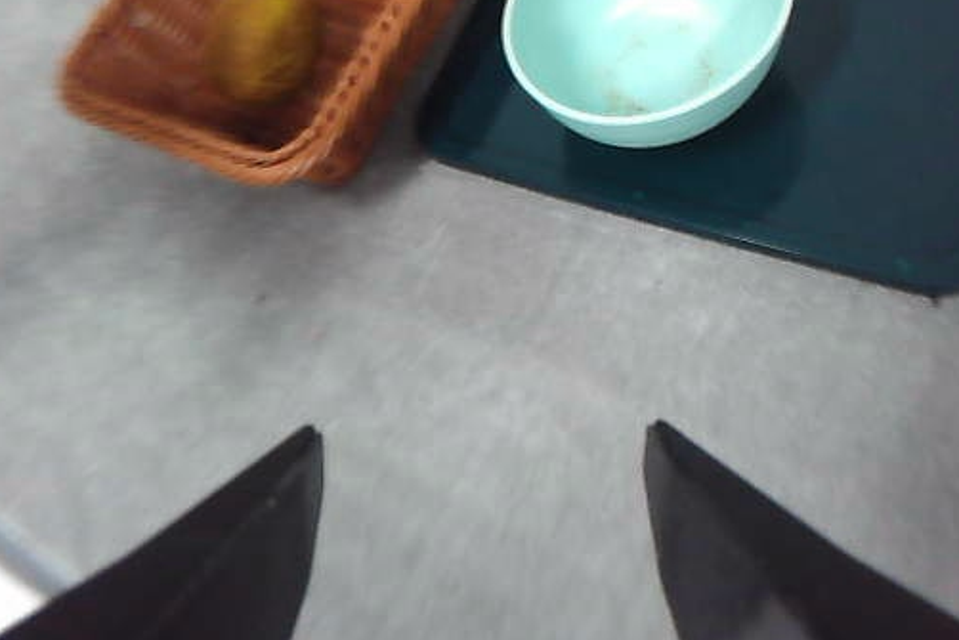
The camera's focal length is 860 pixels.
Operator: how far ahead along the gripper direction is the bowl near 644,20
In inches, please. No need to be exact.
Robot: 13
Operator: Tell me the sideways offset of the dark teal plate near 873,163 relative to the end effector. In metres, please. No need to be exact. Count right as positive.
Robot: 0.16
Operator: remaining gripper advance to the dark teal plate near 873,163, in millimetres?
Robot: 237
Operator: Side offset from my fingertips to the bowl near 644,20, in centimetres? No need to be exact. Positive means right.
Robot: 8
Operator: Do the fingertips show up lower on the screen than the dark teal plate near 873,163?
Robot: yes
